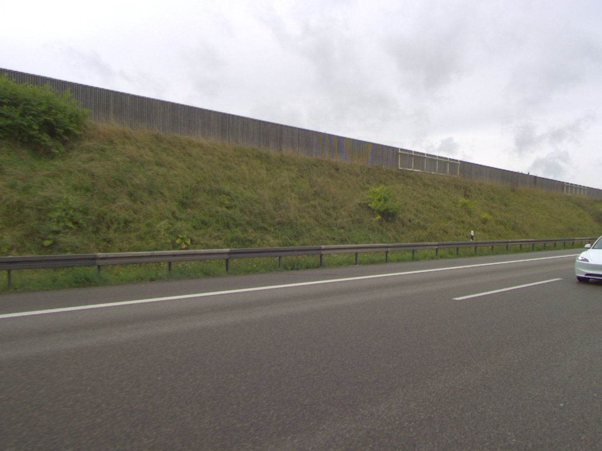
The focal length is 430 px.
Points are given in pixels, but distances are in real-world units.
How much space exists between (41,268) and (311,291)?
276 inches

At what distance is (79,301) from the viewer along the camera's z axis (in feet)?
27.7

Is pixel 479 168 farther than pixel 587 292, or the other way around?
pixel 479 168

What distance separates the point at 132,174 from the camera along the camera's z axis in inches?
765

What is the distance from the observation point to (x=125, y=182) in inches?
730

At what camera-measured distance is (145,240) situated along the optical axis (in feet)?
52.1

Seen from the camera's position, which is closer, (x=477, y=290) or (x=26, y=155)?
(x=477, y=290)

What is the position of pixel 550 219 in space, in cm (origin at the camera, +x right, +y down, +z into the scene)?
(2649, -63, 4577)

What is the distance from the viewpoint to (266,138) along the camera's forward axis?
29.9 metres

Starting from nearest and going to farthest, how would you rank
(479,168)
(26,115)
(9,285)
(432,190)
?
(9,285) → (26,115) → (432,190) → (479,168)

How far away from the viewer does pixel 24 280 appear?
10.7 metres

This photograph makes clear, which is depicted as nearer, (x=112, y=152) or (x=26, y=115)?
(x=26, y=115)

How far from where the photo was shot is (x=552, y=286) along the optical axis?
1080 cm

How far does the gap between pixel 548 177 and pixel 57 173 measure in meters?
63.9

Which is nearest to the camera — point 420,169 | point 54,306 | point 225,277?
point 54,306

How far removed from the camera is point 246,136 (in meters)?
28.9

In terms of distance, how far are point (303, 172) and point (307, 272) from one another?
596 inches

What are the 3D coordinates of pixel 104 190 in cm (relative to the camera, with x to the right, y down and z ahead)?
(-796, -138, 1761)

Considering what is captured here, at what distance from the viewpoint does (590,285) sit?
1101cm

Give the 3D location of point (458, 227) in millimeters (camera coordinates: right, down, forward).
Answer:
(11529, 177, 31572)

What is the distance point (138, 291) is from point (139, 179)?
34.5 feet

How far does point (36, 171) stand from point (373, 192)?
62.3 feet

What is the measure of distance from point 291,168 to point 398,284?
17.9m
